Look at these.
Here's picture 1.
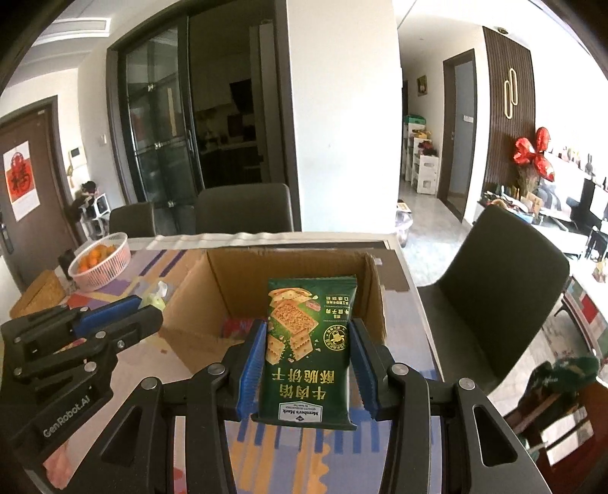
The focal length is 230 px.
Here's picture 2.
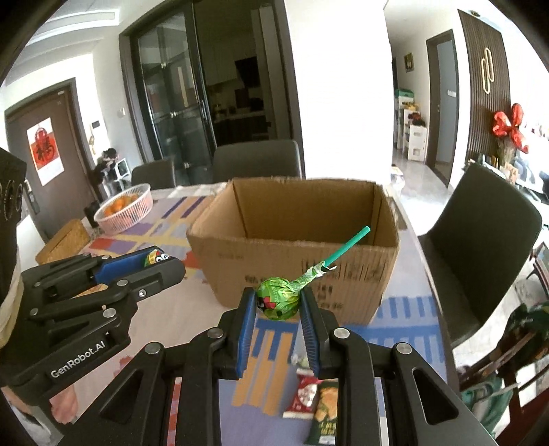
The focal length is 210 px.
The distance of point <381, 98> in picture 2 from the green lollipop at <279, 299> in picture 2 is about 138.1 centimetres.
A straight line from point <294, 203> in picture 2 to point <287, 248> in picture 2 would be 14.9 centimetres long.
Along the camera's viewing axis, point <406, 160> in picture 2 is 280.9 centimetres out.
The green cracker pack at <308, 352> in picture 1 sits 10.6 centimetres from the camera.
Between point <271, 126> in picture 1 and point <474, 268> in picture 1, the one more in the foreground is point <474, 268> in picture 1.
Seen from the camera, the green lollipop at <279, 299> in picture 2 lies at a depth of 10.6 centimetres.
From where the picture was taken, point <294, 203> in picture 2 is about 33.1 centimetres away.
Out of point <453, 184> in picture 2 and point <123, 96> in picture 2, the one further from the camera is point <453, 184> in picture 2.
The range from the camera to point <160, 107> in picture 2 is 144.9 centimetres.
